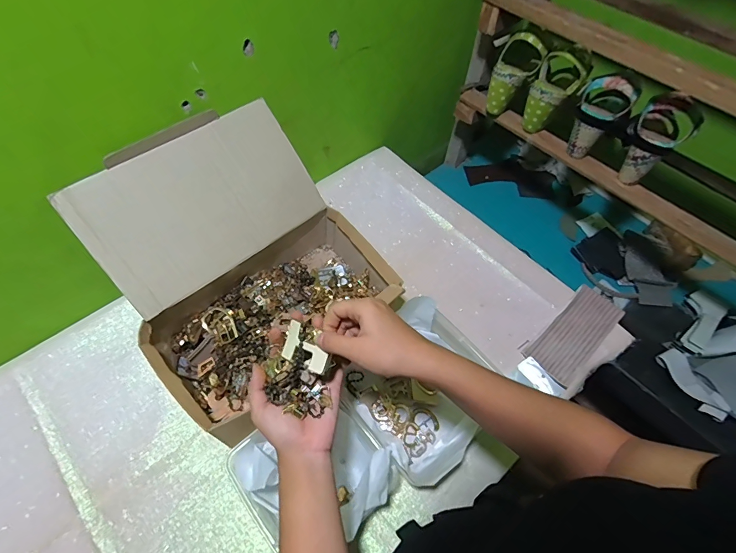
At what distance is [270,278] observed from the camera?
2.164 ft

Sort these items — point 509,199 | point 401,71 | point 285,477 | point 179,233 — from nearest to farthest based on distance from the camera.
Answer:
1. point 285,477
2. point 179,233
3. point 401,71
4. point 509,199

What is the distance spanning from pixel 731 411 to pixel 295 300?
2.677ft

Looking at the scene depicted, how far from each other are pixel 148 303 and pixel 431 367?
1.292ft

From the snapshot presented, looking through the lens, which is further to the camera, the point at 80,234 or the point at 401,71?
the point at 401,71

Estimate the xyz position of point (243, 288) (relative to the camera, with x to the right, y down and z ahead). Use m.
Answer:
(-0.202, 0.019, 0.629)

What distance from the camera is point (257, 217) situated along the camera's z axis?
59.7cm

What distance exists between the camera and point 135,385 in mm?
579

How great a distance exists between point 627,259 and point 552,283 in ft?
1.10

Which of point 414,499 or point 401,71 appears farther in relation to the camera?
point 401,71

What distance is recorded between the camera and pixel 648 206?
2.240 feet

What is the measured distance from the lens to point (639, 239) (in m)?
0.90

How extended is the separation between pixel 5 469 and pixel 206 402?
0.27 meters

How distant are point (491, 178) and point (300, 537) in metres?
0.96

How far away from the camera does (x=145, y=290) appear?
1.707 feet

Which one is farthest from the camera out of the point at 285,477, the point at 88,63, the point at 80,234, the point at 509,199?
the point at 509,199

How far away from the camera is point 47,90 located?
43.8 cm

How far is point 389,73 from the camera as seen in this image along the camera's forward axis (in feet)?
2.51

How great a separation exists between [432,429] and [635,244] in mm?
696

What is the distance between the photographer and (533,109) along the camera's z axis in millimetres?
731

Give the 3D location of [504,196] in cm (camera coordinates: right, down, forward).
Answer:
(36.2, -21.1, 102.3)

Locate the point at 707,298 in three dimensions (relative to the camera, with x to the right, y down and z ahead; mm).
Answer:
(725, 48, 827)

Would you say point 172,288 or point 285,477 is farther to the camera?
point 172,288
